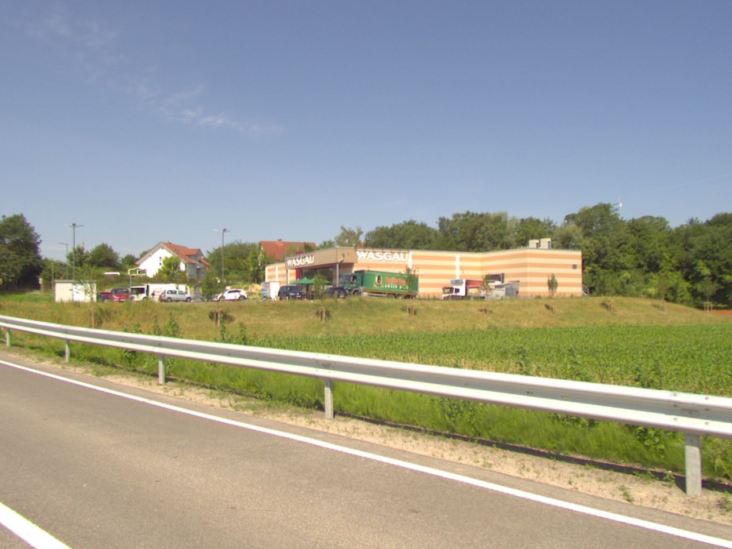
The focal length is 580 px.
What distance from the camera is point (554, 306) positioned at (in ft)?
236

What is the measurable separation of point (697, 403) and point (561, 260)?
212ft

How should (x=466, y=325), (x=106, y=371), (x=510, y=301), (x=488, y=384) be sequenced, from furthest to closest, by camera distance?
(x=510, y=301) → (x=466, y=325) → (x=488, y=384) → (x=106, y=371)

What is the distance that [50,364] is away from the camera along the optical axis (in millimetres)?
11805

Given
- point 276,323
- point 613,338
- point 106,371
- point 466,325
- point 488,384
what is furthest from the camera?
point 466,325

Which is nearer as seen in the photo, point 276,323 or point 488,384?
point 488,384

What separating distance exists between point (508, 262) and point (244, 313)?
137 feet

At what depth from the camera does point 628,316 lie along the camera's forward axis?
73.9 metres

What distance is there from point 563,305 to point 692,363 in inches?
1828

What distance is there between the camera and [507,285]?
7794 centimetres

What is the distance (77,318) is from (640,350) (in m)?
40.4

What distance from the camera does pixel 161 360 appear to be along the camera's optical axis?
1068 centimetres

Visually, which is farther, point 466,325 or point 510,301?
point 510,301

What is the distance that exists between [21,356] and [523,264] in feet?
234

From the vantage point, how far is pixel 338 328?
176ft

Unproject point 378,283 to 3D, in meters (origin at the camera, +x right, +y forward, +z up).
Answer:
(1.38, 67.98, -1.03)

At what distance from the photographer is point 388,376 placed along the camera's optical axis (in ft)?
87.0

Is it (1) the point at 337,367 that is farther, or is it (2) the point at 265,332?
(2) the point at 265,332

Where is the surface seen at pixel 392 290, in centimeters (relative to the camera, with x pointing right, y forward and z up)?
(309, 6869, -188)

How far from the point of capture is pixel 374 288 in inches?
2663

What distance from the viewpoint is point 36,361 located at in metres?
12.3

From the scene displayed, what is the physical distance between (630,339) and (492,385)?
26682mm

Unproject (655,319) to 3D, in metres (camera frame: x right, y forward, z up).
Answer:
(36.26, 74.71, -5.44)
